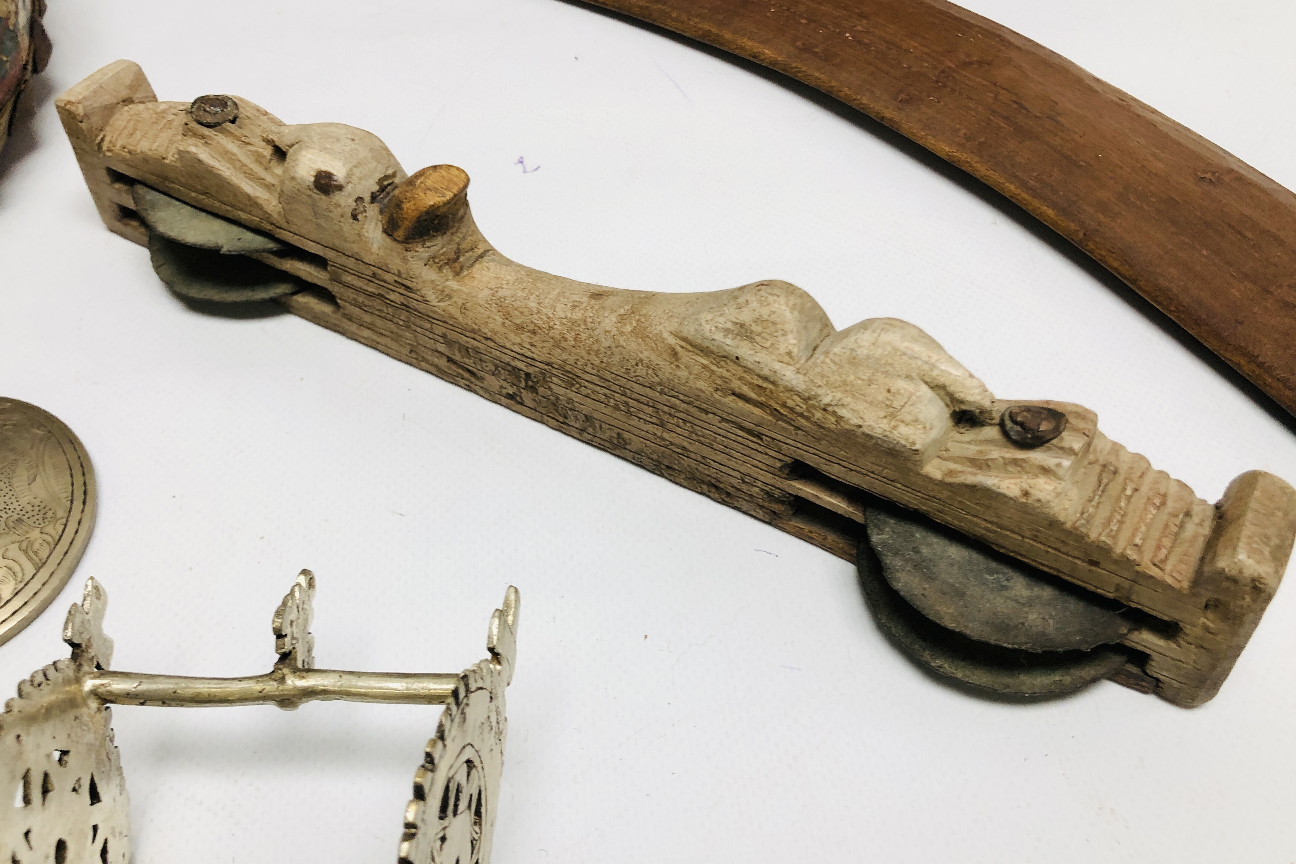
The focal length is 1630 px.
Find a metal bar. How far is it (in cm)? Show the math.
Pixel: (270, 689)
Edges: (86, 689), (454, 686)
Size in pixels = √((454 − 86)² + (689 − 686)²) = 368 px
Physical size ≈ 7.1 cm
Depth = focal length × physical size / size in pixels = 1630 × 7.1 / 368 = 31.4 cm
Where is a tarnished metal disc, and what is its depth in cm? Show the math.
Pixel: (988, 588)
Edges: (867, 537), (1118, 639)
Size in pixels = √((1118 − 867)² + (639 − 537)²) = 271 px
Physical size ≈ 5.6 cm
Depth = focal length × physical size / size in pixels = 1630 × 5.6 / 271 = 33.7 cm
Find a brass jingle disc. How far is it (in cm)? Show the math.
Pixel: (978, 654)
Edges: (863, 597), (1083, 687)
Size in pixels = √((1083 − 863)² + (687 − 597)²) = 238 px
Physical size ≈ 5.0 cm
Depth = focal length × physical size / size in pixels = 1630 × 5.0 / 238 = 34.2 cm
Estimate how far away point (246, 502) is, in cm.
38.9
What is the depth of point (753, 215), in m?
0.449
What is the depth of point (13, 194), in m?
0.457
